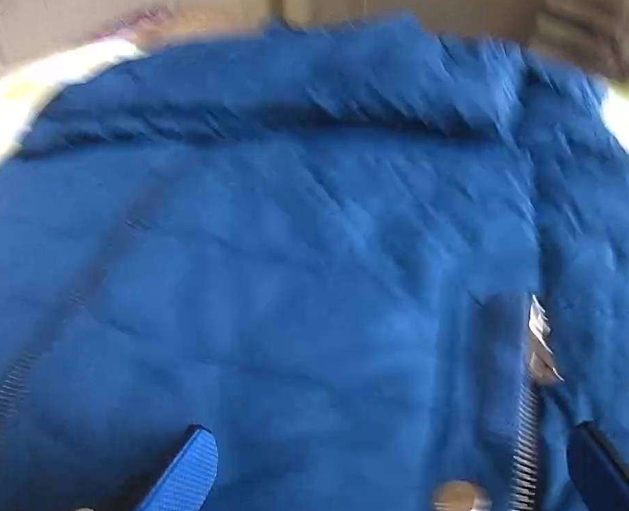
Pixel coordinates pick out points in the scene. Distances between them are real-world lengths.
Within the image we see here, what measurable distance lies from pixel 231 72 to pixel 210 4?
1.067 metres

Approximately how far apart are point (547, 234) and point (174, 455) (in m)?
0.178

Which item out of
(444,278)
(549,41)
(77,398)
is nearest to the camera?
(77,398)

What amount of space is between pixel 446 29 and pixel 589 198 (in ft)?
3.452

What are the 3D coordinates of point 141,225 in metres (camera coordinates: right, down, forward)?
(-0.091, -0.018, 0.212)

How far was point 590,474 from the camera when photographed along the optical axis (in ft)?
0.249

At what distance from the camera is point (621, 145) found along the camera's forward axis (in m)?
0.220

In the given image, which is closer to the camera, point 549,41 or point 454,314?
point 454,314

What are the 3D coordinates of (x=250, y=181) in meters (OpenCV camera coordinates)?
(-0.034, -0.040, 0.225)

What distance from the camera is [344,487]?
10.7cm

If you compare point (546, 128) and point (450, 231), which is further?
point (546, 128)

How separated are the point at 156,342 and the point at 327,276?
0.071m

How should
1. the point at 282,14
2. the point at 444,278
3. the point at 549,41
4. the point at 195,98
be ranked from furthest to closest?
the point at 282,14 → the point at 549,41 → the point at 195,98 → the point at 444,278

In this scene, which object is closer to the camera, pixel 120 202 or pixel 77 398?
pixel 77 398

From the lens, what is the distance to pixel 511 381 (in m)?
0.128

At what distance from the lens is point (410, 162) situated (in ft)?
0.735

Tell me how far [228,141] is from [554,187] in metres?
0.195

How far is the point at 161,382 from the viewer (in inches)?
5.45

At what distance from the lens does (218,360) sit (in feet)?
0.470

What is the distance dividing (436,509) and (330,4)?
4.091ft

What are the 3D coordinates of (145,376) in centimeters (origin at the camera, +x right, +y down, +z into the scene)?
(-6.2, 4.1, 14.1)

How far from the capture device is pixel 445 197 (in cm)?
19.9

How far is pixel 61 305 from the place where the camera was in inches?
7.08
